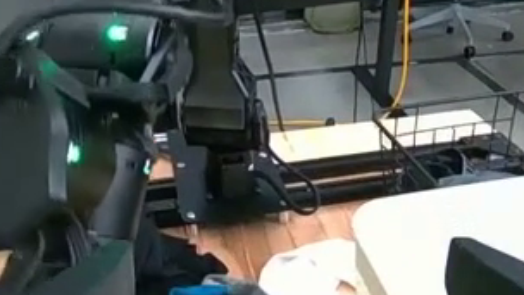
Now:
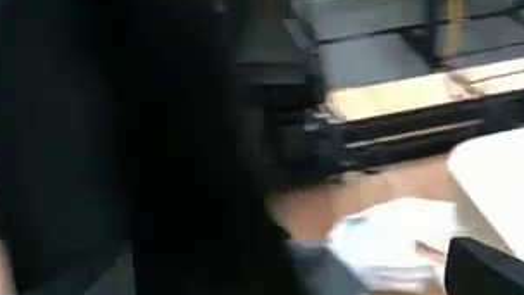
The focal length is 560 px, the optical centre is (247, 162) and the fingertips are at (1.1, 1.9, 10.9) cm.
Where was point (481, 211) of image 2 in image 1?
[372, 266]
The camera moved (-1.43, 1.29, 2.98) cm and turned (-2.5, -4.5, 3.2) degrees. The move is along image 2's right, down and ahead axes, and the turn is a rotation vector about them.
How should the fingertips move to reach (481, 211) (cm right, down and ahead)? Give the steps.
Same point in image 1: (372, 266)
Lens distortion: small
Corrected for the turn = (372, 266) rotated by (2.5, 4.5, -3.2) degrees = (423, 234)
Disparity in x = 423 - 481 = -58 px
Pixels from centre = 423 - 247 = 176 px
Depth = (focal length * move right - pixels from centre * move ahead) / disparity = (560 * (-1.43) - 176 * 2.98) / (-58) = (-800.8 - 524.48) / (-58) = -1325.28 / (-58) = 22.8 cm
Right of the camera = (x - centre x) * depth / focal length = (481 - 247) * 22.8 / 560 = 9.5 cm
Down from the camera = (y - centre y) * depth / focal length = (211 - 162) * 22.8 / 560 = 2.0 cm
From the fingertips = (right, down, depth) - fingertips = (9.5, 2.0, 22.8) - (1.1, 1.9, 10.9) = (8.4, 0.1, 11.9) cm
If I closed now, would that point be between the fingertips? no
